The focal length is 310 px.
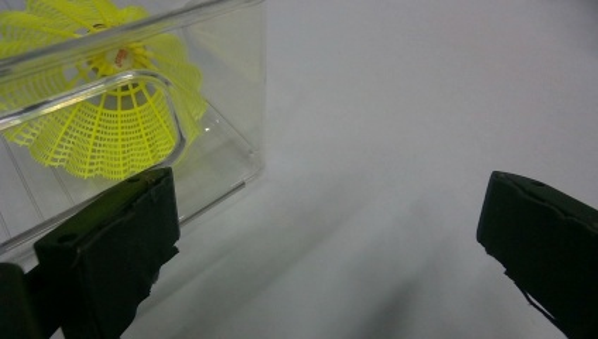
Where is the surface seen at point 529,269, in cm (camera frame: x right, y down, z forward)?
(5.5, 2.4, 7.3)

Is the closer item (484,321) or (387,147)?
(484,321)

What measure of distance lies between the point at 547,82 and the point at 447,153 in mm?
113

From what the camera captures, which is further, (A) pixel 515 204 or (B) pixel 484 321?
(B) pixel 484 321

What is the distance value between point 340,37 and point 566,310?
19.3cm

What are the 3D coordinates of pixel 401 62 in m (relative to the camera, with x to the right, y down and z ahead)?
(0.067, -0.070, 0.200)

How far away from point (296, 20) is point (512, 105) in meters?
0.152

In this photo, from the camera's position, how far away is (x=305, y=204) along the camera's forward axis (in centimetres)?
13.1

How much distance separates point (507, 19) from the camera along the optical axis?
0.832 ft

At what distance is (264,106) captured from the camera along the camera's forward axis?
0.163 m

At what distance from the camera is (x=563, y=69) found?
0.214 metres

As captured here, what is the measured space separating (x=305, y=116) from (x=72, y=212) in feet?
0.356

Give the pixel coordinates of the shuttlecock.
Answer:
(106, 120)

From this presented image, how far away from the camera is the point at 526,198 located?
73mm

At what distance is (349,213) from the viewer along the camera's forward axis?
0.427 feet

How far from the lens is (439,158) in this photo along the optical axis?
15.4 centimetres

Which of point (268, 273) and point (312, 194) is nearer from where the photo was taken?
point (268, 273)

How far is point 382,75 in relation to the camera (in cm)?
19.0

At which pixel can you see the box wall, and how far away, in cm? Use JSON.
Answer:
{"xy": [236, 78], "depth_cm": 17.6}
